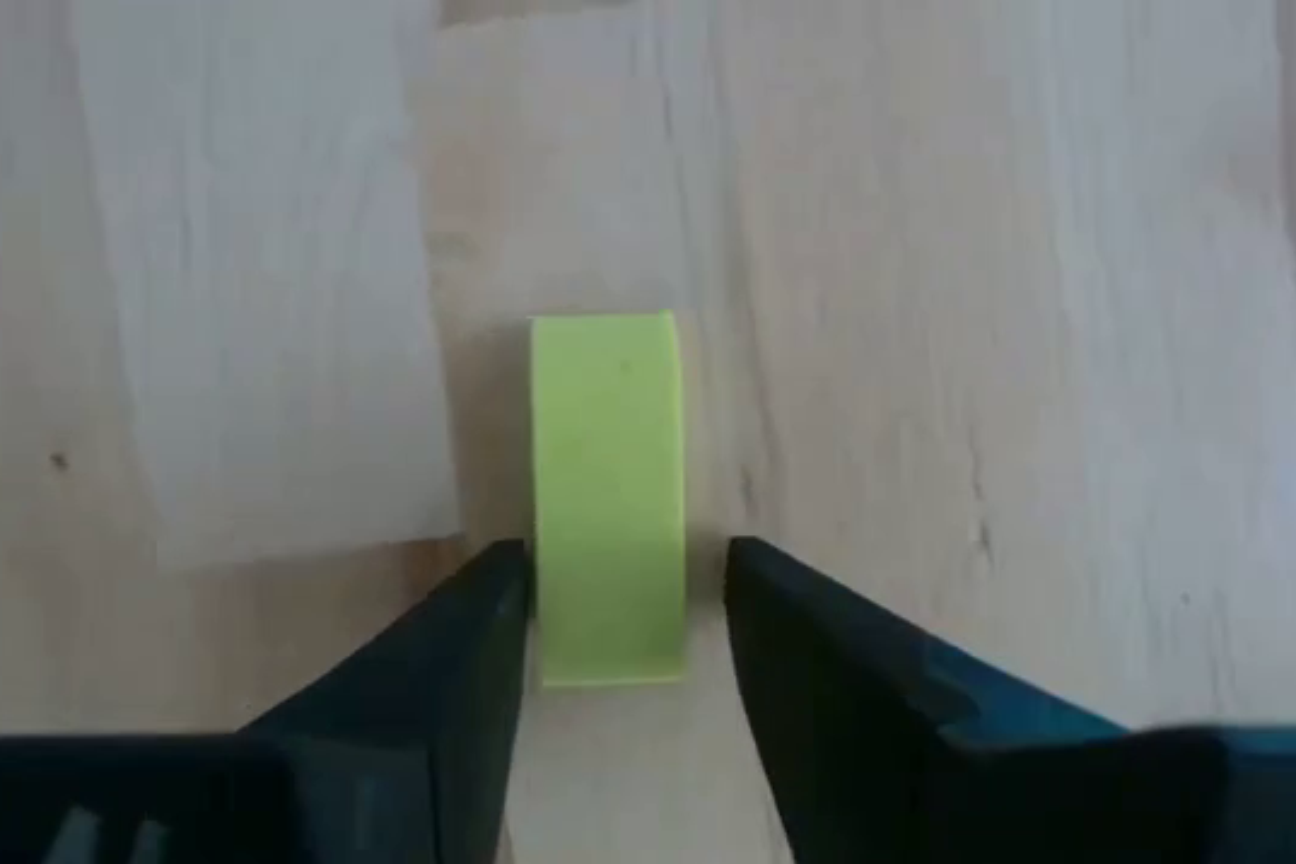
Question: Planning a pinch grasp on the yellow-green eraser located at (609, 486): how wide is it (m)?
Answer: 0.018m

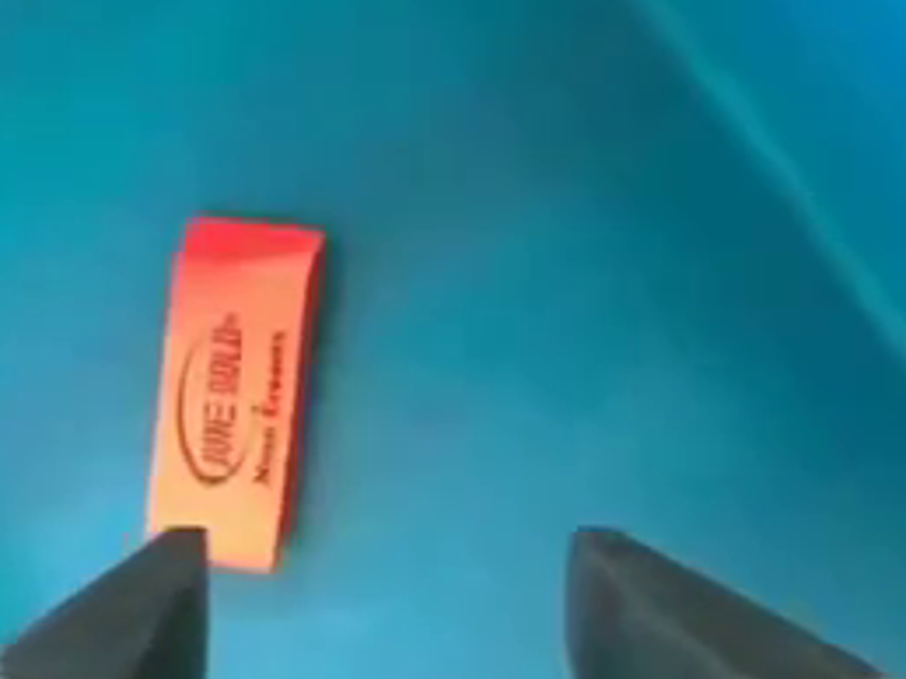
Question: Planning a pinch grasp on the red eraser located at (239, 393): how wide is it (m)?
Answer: 0.021m

